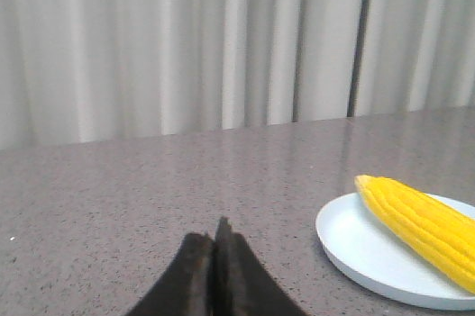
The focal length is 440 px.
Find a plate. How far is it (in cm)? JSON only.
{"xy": [360, 247], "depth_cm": 42.3}
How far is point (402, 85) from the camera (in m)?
0.860
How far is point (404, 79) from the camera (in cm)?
85.7
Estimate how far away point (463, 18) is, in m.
0.845
